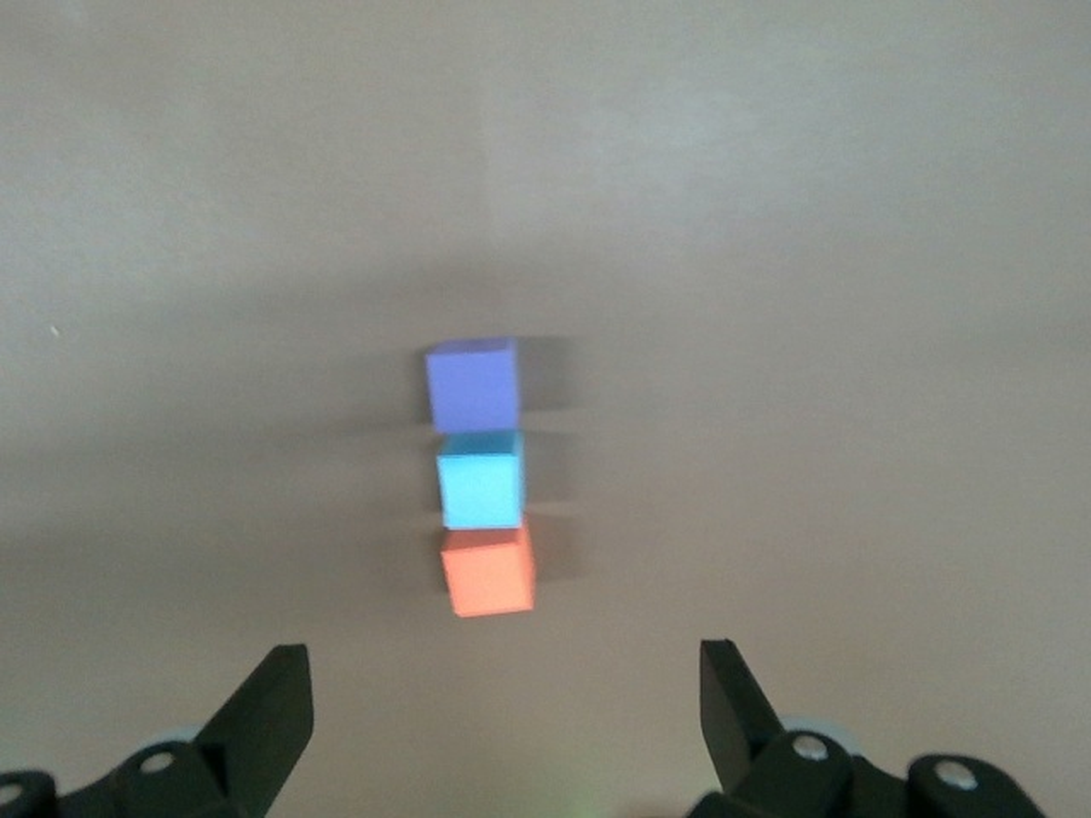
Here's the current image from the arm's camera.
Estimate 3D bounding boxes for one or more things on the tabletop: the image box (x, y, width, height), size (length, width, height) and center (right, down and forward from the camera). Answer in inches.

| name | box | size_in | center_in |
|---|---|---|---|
| light blue cube | [438, 431, 87, 97] | [2.8, 2.5, 2.3] | [-1.9, 2.0, 21.4] |
| orange cube | [442, 520, 93, 97] | [2.7, 2.6, 2.5] | [-1.7, 5.0, 22.3] |

